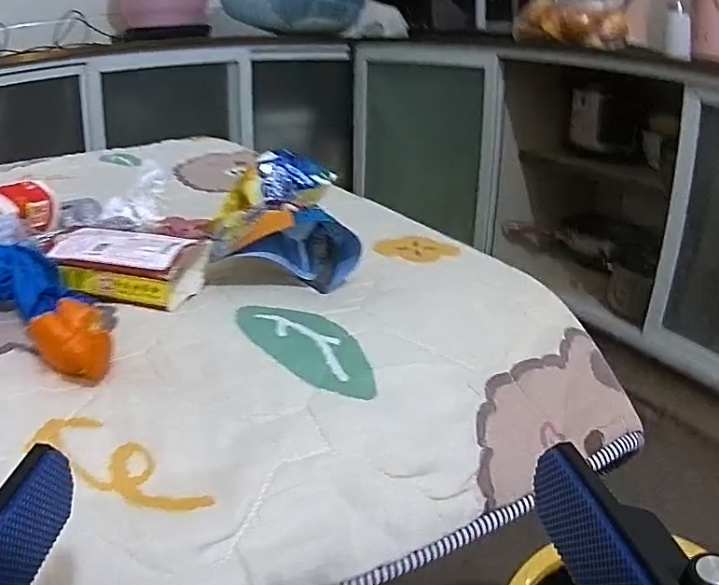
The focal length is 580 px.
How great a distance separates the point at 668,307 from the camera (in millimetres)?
1123

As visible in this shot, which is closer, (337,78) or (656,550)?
(656,550)

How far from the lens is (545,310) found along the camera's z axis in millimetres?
398

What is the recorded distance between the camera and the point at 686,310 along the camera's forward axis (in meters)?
1.09

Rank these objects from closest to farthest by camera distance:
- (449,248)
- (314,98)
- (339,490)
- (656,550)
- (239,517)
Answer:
(656,550), (239,517), (339,490), (449,248), (314,98)

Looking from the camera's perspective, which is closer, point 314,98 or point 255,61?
point 255,61

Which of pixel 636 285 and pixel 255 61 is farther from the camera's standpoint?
pixel 255 61

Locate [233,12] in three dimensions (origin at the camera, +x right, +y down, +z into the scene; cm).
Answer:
(-40.6, -93.8, 172.5)

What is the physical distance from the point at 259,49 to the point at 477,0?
2.190 ft

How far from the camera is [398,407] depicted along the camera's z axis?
28.9 centimetres

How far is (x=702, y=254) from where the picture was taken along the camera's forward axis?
40.58 inches

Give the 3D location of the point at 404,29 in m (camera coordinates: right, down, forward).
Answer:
(0.203, -1.089, 2.208)

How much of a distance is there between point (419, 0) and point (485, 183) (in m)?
1.16

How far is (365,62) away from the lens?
5.815 feet

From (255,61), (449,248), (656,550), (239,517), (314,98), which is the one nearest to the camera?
(656,550)

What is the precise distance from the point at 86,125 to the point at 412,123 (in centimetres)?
94.9

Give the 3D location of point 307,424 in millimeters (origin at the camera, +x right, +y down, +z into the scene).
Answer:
(-24, 63, 267)

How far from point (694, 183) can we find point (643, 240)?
1.750ft

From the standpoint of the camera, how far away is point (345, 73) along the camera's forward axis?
1.84 metres

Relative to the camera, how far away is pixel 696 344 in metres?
1.08

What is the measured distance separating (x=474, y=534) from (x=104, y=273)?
26.9 cm

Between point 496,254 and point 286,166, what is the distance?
1.19 meters

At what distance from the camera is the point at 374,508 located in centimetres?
24.6
